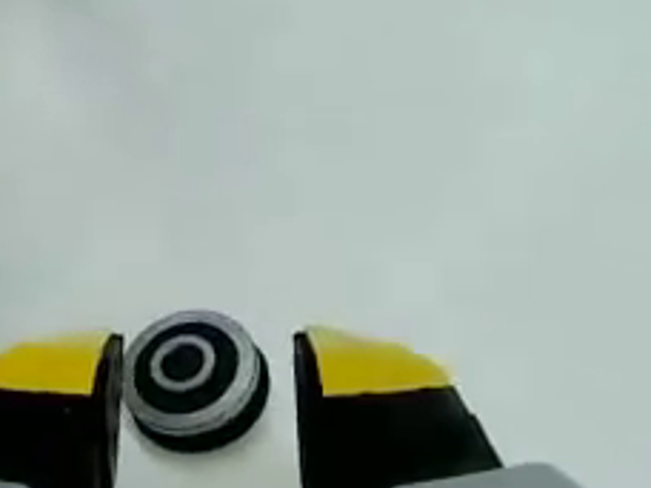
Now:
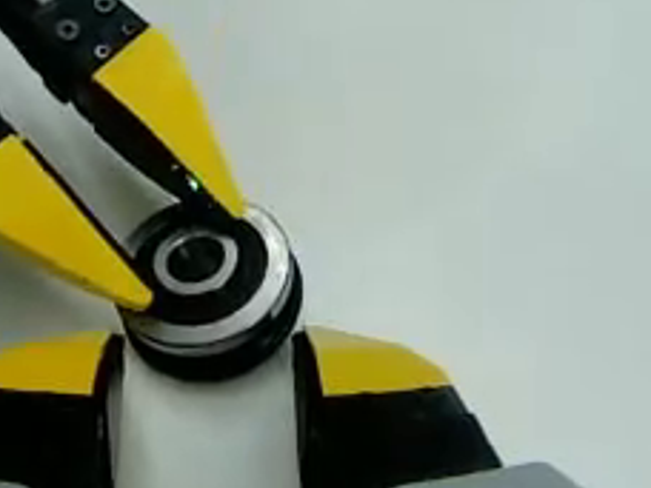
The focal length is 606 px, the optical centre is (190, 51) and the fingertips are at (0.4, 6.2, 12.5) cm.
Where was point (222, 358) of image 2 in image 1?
[209, 435]
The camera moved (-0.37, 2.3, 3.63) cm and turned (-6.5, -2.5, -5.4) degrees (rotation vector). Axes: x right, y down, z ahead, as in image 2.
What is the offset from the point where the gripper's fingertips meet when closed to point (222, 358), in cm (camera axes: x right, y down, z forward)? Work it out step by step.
Same point in image 1: (209, 435)
Lens distortion: too large to triangulate
Depth by eye ~ 11.5 cm
Right of the camera ~ 0.7 cm
Down from the camera ~ 6.4 cm
Offset = (right, down, depth) - fingertips = (0.7, 6.4, 11.5) - (0.4, 6.2, 12.5) = (0.3, 0.2, -1.0) cm
Between the fingers? yes
